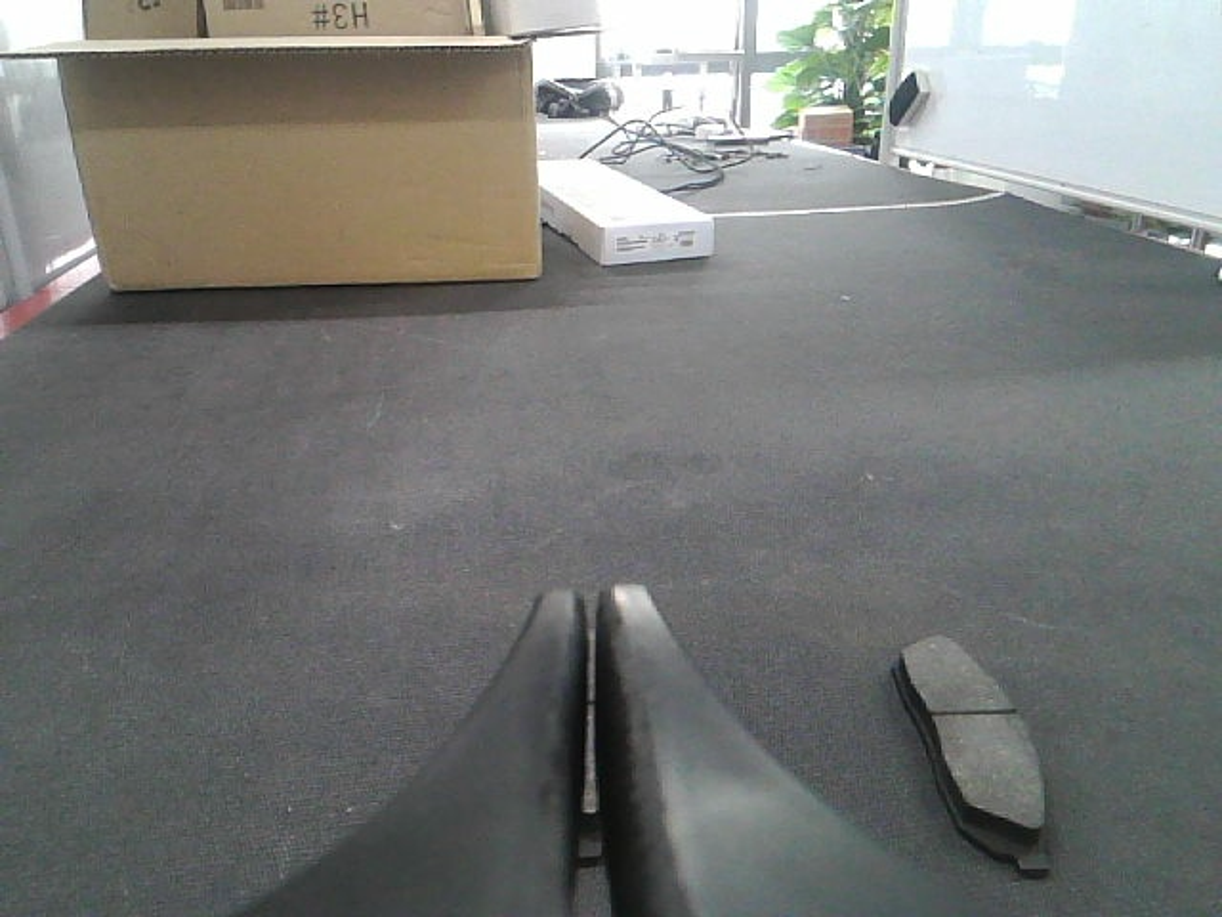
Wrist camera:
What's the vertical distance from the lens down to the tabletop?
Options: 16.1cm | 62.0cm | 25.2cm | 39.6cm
25.2cm
